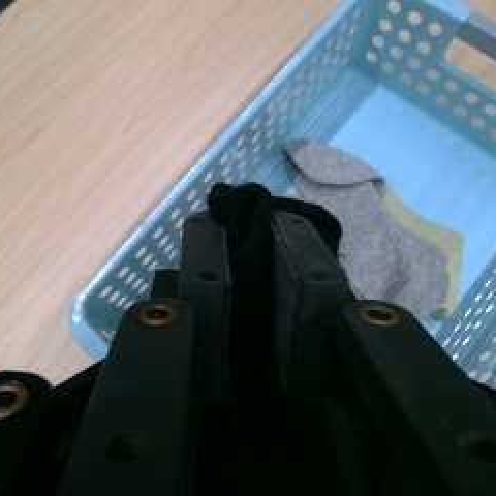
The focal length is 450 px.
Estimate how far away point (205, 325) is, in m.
0.085
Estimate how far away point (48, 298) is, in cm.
33.0
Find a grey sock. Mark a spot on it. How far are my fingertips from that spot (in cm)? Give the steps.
Where the fingertips would meet: at (253, 256), depth ~ 11.2 cm
Grey sock: at (393, 263), depth ~ 29.3 cm
Ahead = object depth - fingertip depth = 29.3 - 11.2 = 18.1 cm
Right of the fingertips ~ 10.8 cm
Down from the fingertips ~ 0.8 cm
Straight-line distance = sqrt(ahead**2 + right**2 + down**2) = sqrt(18.1**2 + 10.8**2 + 0.8**2) = 21.1 cm
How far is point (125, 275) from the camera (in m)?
0.265
